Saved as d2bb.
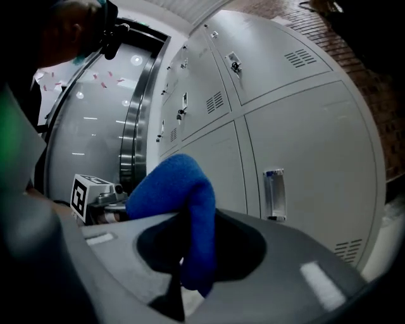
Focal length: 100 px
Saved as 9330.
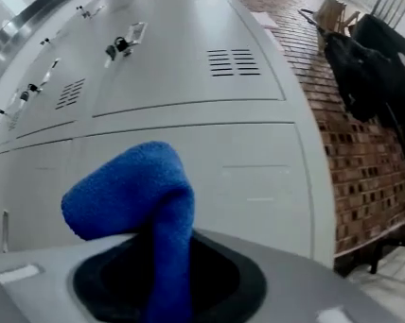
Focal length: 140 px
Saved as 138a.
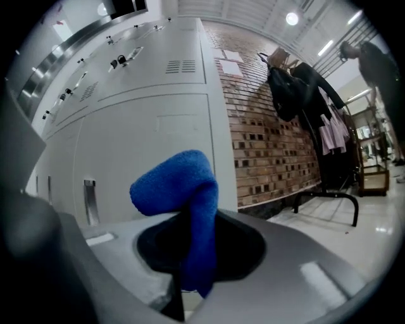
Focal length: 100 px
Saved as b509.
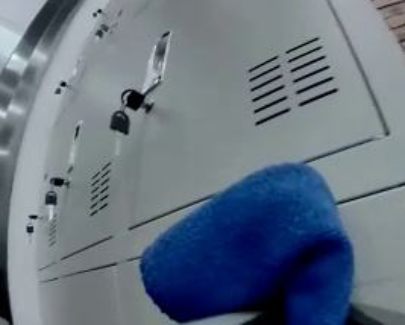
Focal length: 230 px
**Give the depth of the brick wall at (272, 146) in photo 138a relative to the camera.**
Estimated at 651 mm.

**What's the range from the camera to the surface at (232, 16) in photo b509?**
The camera is 250 mm from the surface at (232, 16) in photo b509.

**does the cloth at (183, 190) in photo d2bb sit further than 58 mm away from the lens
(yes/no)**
yes

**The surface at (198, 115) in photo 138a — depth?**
Looks like 144 mm.

